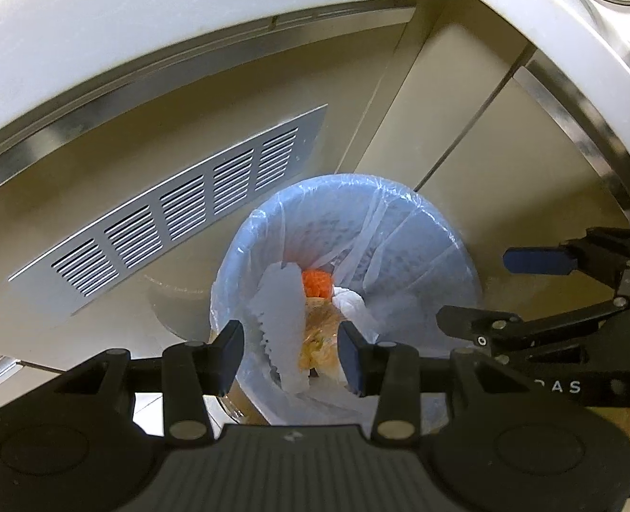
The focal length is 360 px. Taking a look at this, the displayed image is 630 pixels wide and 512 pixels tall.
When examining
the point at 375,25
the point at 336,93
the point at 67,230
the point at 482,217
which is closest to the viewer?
the point at 67,230

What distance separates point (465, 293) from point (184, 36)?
333 mm

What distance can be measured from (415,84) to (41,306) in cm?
33.9

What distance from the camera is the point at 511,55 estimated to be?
19.7 cm

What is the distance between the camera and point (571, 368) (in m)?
0.112

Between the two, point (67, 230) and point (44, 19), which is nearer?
point (44, 19)

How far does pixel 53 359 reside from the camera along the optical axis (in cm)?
23.6

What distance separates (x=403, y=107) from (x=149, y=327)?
339 mm

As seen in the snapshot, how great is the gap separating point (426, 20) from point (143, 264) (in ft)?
0.910

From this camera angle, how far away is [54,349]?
0.226 meters

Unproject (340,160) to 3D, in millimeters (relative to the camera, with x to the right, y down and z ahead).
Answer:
(26, -95, 343)

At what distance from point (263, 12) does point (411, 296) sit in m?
0.347

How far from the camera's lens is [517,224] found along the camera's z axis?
27.8 cm

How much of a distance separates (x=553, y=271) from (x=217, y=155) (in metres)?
0.220

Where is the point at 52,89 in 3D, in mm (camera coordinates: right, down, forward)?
(-69, -44, 67)

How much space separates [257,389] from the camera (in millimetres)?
253

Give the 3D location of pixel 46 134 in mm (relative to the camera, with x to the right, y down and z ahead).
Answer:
(-97, -44, 96)

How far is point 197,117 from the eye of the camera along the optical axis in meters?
0.156

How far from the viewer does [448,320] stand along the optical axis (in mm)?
197

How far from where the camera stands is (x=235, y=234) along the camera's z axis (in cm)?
28.6

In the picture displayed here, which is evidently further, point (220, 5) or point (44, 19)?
point (220, 5)

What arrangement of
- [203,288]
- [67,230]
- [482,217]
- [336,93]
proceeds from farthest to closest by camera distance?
[203,288]
[482,217]
[336,93]
[67,230]

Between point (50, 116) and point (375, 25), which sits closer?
point (50, 116)
